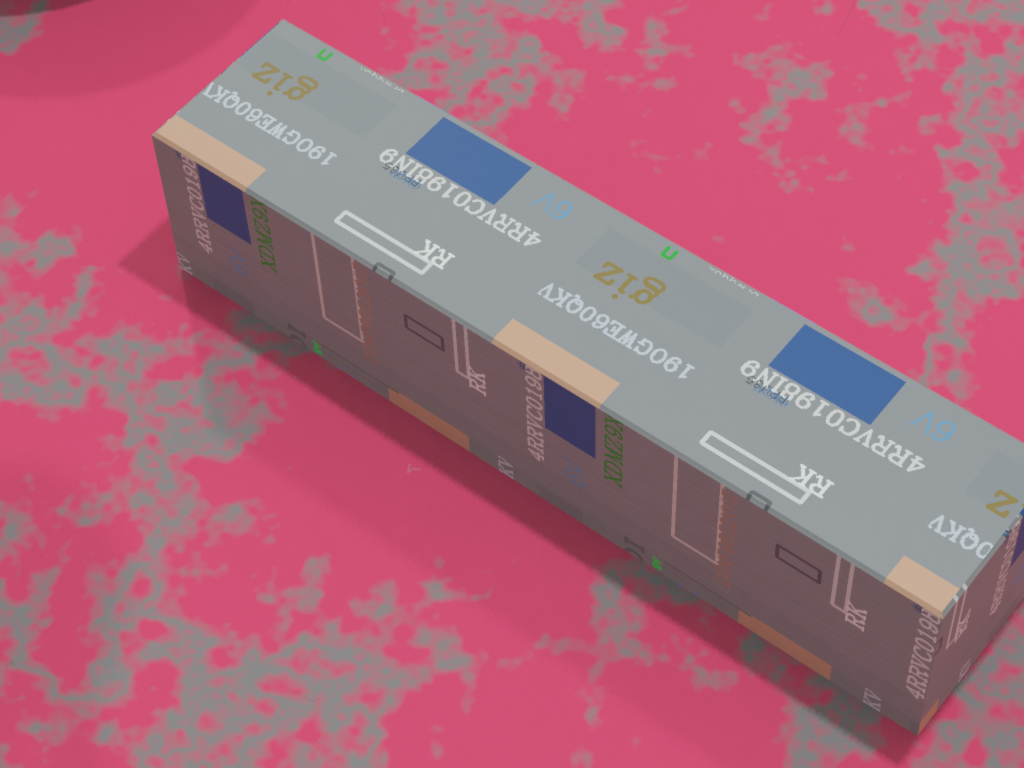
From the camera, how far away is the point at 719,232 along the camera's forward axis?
577 mm

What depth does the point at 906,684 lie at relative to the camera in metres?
0.487

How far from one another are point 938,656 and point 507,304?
111 millimetres

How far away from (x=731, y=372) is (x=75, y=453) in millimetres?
148

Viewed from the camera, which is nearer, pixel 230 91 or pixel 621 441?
pixel 621 441

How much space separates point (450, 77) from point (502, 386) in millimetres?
122

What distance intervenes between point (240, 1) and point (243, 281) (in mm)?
99

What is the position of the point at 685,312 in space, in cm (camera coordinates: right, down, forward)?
(3.5, -1.4, 50.4)

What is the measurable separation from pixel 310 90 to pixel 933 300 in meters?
0.147

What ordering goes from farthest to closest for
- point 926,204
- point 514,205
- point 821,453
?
point 926,204 → point 514,205 → point 821,453

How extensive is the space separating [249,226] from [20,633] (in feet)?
0.323

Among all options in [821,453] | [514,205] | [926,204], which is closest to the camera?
[821,453]

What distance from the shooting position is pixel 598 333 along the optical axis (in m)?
0.502

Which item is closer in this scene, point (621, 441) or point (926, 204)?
point (621, 441)

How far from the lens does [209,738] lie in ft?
1.651

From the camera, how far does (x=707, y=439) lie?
0.486 meters

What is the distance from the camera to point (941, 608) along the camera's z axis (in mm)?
462

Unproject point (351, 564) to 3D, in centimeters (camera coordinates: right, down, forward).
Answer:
(-3.4, 3.8, 52.7)

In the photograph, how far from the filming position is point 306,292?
540 mm

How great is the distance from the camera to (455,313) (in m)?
0.506

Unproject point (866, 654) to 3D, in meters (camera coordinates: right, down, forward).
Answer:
(0.069, 0.053, 0.489)

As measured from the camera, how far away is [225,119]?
0.538 m
